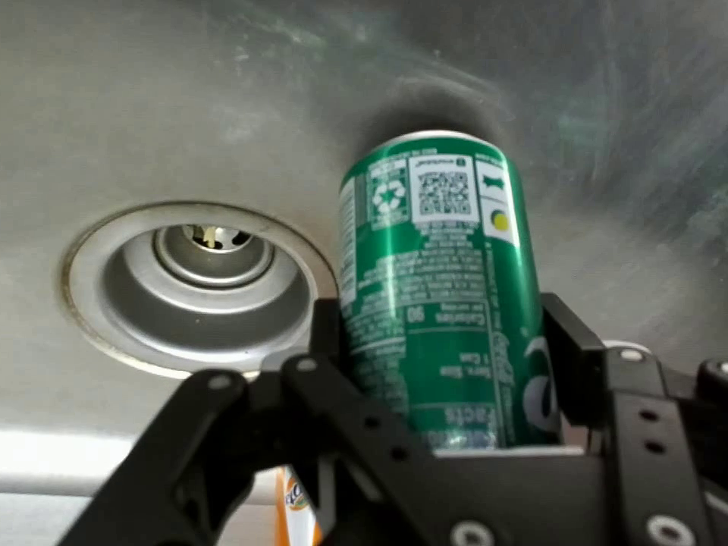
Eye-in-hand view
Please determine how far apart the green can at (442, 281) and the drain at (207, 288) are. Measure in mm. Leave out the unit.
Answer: 173
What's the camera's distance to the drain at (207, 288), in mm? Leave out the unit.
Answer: 279
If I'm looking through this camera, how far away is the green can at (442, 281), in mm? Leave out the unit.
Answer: 138
